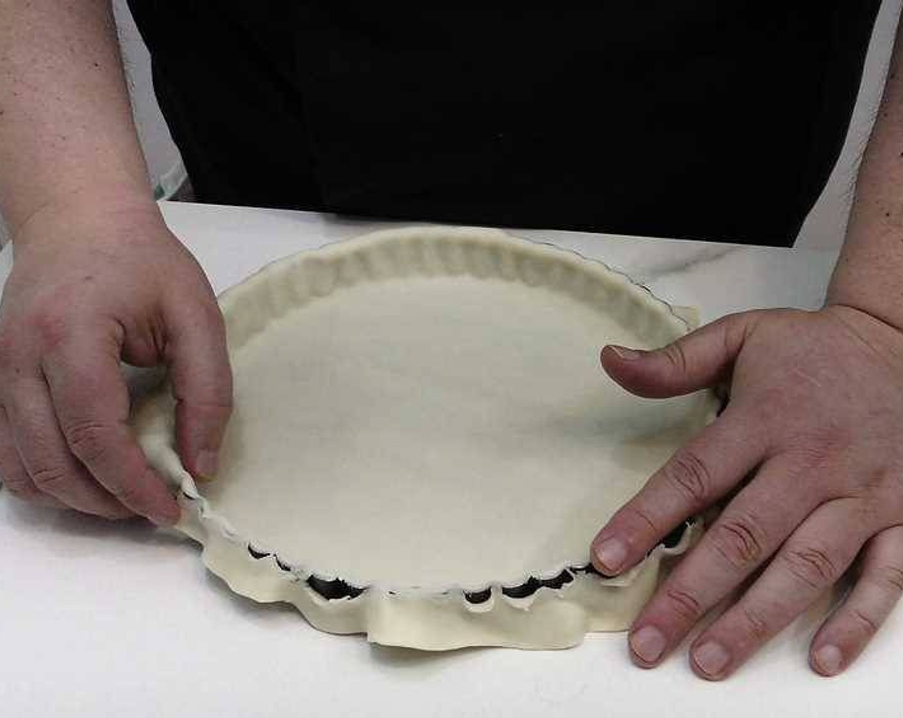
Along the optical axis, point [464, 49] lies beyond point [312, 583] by 15.2 cm.
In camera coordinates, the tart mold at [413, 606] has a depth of 63.2 cm.
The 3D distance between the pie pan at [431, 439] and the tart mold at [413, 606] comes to 10.9 cm.
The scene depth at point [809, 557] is 64.4 cm.
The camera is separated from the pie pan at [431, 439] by 72.2 cm.
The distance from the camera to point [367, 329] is 77.8 cm.
